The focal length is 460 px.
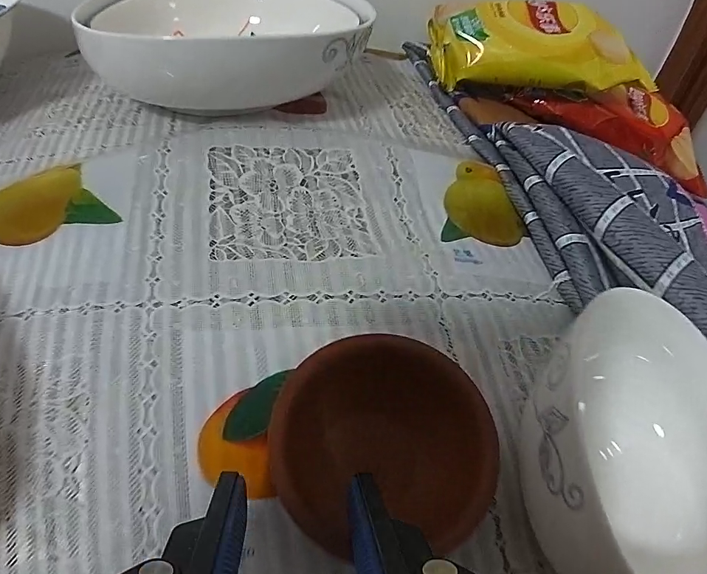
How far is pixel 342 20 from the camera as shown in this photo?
0.950ft

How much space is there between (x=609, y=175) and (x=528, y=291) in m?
0.117

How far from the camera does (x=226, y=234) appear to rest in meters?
0.199

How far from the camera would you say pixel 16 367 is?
0.449 feet

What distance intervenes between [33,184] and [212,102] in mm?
106

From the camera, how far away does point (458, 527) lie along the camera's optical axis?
0.387ft

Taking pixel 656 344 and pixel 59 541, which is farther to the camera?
pixel 656 344

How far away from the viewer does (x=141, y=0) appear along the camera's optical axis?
0.271 m

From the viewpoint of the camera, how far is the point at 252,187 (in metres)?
0.222

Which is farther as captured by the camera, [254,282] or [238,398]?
[254,282]

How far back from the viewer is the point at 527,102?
34.9cm

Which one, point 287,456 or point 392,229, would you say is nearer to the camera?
point 287,456

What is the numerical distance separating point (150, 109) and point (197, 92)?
6.0 centimetres

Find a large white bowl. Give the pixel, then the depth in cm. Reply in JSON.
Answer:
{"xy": [223, 51], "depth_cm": 19.7}

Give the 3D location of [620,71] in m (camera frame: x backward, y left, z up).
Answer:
(-0.287, -0.214, 0.181)

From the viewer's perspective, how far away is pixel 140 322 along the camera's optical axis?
16.2 centimetres

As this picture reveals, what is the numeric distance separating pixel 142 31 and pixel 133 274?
0.227m

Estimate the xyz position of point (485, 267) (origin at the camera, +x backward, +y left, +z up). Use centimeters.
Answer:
(-22.8, -6.8, 1.2)
